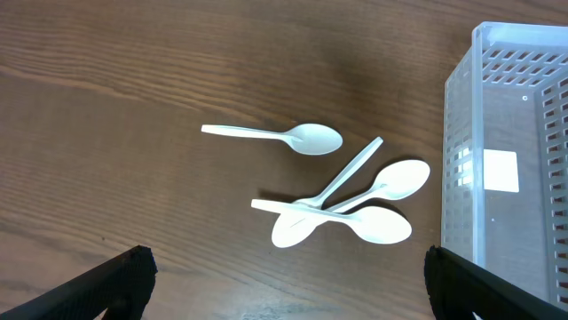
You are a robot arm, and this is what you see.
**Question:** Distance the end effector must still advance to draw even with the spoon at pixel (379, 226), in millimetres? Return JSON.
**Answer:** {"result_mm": 173}

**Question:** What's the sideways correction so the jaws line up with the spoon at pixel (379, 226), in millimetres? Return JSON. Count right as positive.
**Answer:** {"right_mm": 99}

